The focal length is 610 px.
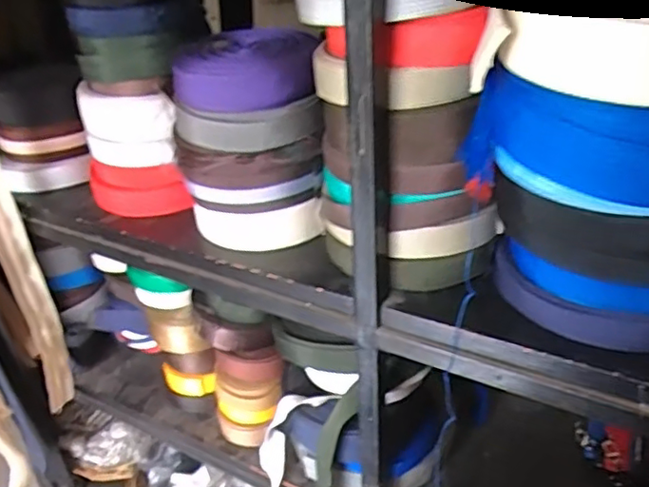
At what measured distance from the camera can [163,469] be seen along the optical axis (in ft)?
2.812

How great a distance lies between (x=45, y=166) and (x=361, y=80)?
42.0 centimetres

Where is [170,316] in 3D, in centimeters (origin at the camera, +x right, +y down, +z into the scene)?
(-18.0, 8.5, 71.6)

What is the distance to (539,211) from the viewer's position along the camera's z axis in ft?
1.230

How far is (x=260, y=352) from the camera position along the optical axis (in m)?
0.656

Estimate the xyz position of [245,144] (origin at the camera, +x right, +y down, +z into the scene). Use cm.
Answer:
(-6.2, -7.8, 47.8)

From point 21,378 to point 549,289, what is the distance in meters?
0.684

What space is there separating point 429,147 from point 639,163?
0.440 ft

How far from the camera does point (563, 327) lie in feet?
1.371

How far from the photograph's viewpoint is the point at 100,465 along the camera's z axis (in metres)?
0.881

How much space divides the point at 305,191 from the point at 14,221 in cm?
32.7

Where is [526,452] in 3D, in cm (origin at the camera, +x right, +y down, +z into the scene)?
(21.9, 22.6, 66.1)

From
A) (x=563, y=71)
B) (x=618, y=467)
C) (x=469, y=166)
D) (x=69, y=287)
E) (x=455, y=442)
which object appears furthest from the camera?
(x=69, y=287)

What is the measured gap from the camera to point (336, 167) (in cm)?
46.5

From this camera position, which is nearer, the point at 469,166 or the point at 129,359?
the point at 469,166

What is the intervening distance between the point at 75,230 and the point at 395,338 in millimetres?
343

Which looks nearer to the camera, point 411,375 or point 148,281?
point 411,375

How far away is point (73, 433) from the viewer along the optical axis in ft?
2.882

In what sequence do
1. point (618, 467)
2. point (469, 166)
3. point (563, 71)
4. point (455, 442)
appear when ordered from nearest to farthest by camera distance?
point (563, 71), point (469, 166), point (618, 467), point (455, 442)

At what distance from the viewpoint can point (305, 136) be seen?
486 mm

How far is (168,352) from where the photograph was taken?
2.379 feet

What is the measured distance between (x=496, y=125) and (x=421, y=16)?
8.0cm

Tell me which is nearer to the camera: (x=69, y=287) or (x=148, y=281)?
(x=148, y=281)
